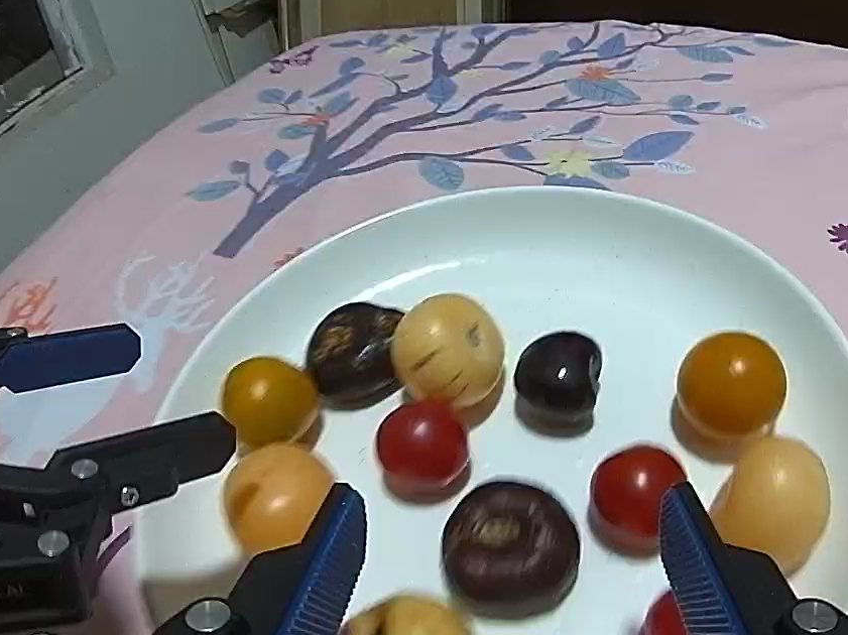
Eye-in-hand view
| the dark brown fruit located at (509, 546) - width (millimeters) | 41 |
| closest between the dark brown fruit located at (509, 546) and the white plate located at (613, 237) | dark brown fruit |
